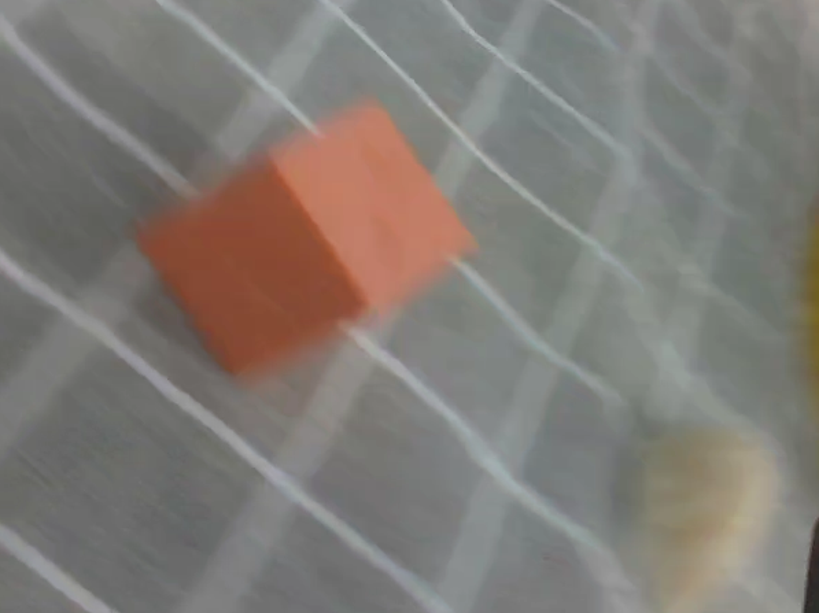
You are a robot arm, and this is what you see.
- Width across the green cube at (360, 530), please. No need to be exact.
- I'd need a view that shows the green cube, and this one doesn't.
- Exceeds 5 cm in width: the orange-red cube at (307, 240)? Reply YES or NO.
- NO
